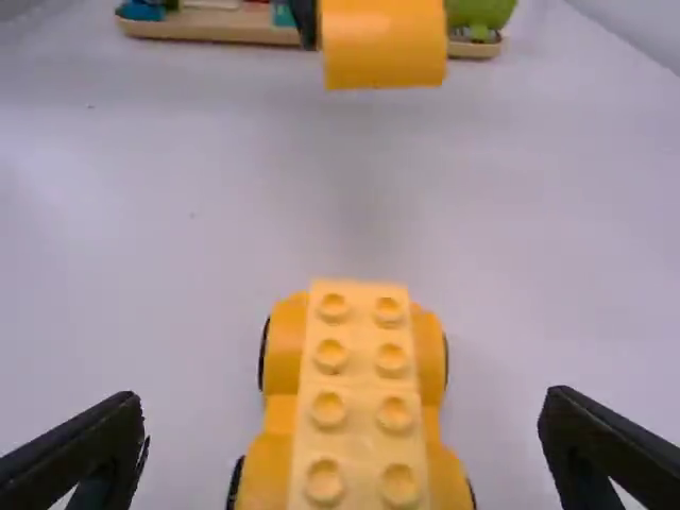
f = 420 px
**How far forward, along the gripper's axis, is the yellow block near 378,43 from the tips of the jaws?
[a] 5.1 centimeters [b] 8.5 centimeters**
a

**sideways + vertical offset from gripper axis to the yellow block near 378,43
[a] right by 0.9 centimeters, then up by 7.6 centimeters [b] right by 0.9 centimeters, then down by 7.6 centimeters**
a

